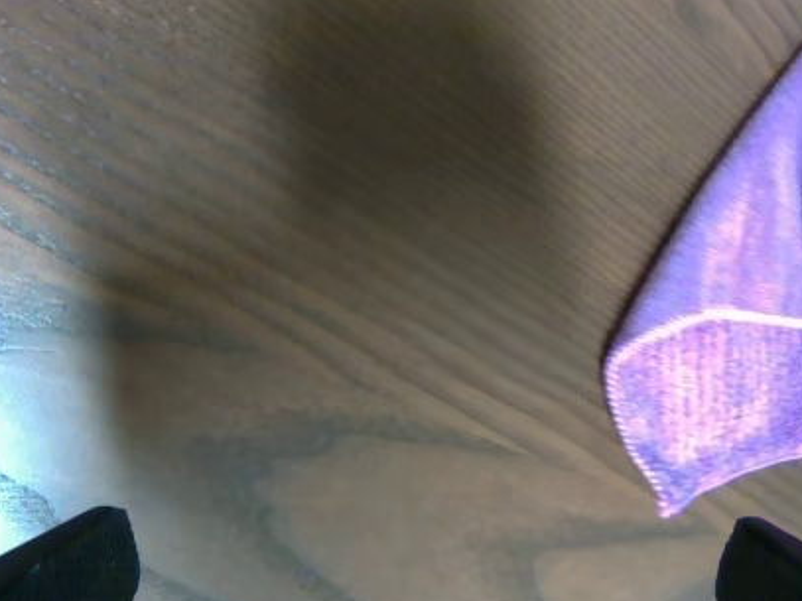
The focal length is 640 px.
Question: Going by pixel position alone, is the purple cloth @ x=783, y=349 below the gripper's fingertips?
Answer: no

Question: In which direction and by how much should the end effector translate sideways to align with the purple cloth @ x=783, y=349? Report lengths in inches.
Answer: right 6.3

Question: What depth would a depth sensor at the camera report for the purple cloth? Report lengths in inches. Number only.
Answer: 11.1

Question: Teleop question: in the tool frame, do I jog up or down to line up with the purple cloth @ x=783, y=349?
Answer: down

